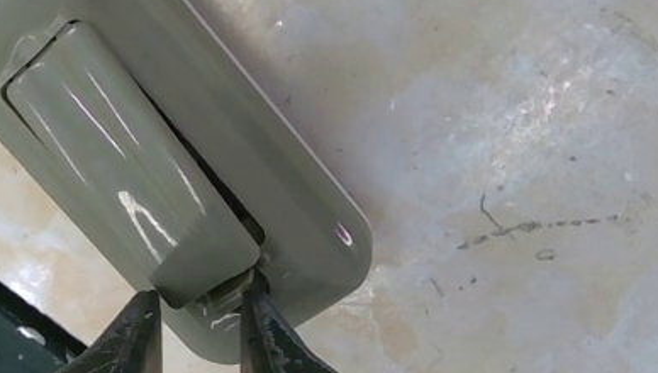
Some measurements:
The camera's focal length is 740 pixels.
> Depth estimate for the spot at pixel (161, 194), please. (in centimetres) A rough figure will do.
13
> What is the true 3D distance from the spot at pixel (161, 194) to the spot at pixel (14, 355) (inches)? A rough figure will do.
3
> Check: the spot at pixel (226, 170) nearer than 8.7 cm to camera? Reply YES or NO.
NO
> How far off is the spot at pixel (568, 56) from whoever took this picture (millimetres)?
151
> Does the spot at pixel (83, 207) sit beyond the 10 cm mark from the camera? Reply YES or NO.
YES
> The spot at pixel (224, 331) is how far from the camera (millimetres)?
148
